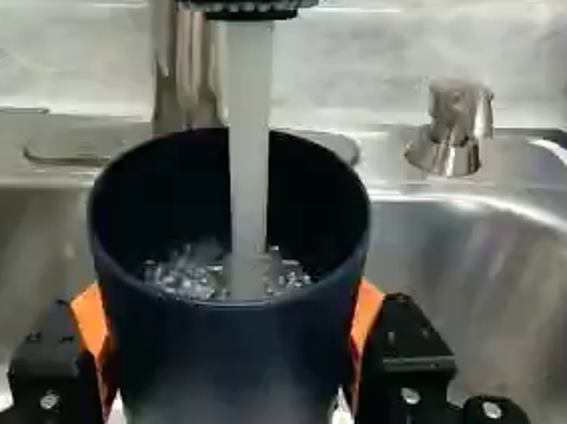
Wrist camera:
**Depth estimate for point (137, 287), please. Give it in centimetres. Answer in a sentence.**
Point (137, 287) has a depth from the camera of 9.3 centimetres.

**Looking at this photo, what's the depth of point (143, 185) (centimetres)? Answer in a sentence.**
Seen from the camera, point (143, 185) lies at a depth of 13.1 centimetres.

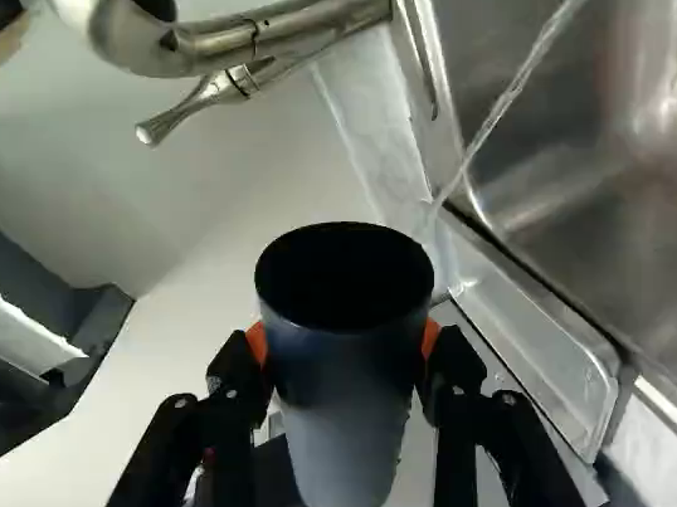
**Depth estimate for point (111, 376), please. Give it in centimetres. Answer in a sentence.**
Point (111, 376) has a depth from the camera of 58.6 centimetres.

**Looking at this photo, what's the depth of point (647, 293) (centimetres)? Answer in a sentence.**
Seen from the camera, point (647, 293) lies at a depth of 22.7 centimetres.

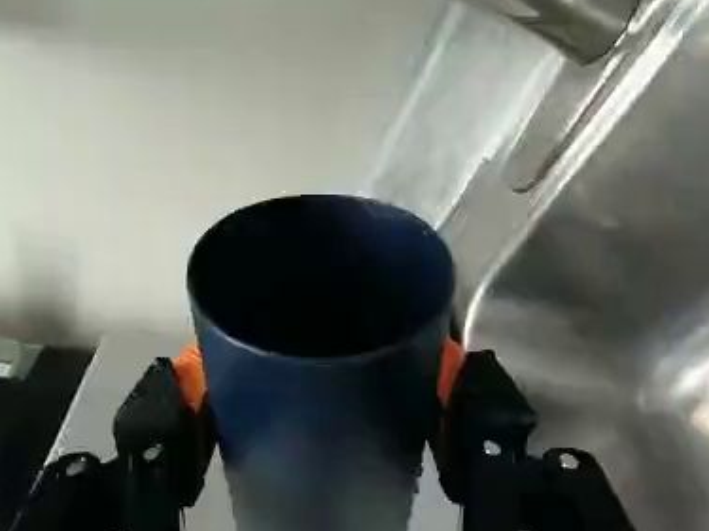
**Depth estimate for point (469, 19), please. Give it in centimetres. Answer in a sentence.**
Point (469, 19) has a depth from the camera of 38.7 centimetres.

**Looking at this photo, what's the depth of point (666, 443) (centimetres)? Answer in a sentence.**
Seen from the camera, point (666, 443) lies at a depth of 39.6 centimetres.

